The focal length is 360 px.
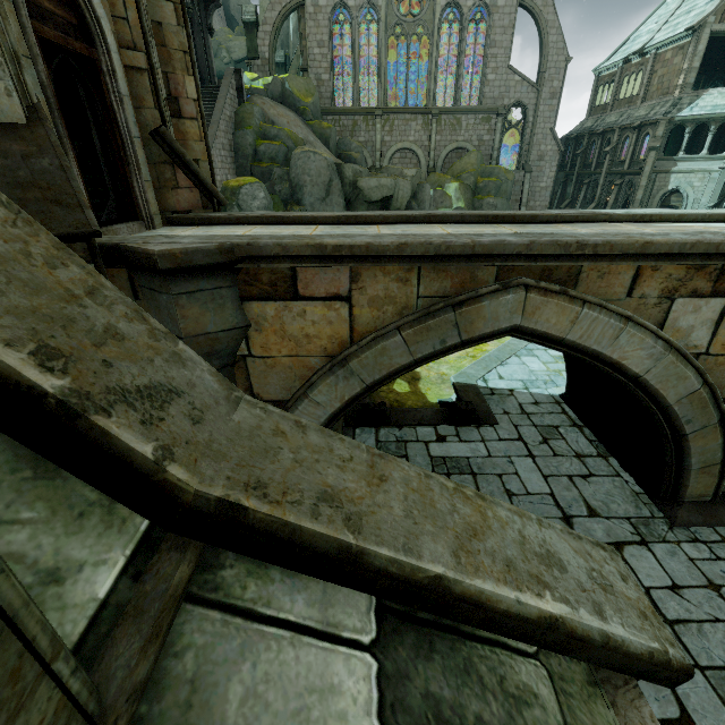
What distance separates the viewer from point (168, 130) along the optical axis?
24.1 feet

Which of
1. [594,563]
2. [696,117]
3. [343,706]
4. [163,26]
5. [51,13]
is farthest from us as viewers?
[696,117]

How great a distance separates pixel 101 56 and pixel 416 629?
883 cm

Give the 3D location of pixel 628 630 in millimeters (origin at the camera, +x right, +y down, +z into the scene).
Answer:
(1119, 1129, 1527)

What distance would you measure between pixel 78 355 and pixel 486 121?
39.2 meters

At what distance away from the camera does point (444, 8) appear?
2867 cm

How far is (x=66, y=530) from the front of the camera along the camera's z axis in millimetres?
938

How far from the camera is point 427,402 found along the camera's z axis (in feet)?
39.1

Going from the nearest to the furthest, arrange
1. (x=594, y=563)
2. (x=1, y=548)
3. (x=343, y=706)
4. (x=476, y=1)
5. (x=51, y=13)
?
1. (x=1, y=548)
2. (x=343, y=706)
3. (x=594, y=563)
4. (x=51, y=13)
5. (x=476, y=1)

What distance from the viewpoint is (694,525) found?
6.69 m

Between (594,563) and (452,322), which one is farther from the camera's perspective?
(452,322)

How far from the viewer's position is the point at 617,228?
727cm

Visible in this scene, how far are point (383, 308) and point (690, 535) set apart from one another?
22.8 ft

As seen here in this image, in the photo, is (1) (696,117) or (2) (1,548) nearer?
(2) (1,548)

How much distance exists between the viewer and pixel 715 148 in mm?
40719

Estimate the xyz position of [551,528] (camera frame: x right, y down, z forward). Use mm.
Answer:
(978, 861, 1880)

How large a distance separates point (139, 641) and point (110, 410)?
1.94ft

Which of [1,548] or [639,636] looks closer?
[1,548]

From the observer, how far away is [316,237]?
498 cm

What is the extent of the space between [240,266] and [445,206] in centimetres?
2955

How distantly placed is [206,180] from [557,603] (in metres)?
9.34

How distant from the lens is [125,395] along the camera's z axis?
3.62 feet

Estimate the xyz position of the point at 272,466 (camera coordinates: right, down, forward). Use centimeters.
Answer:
(-33, 38, 132)
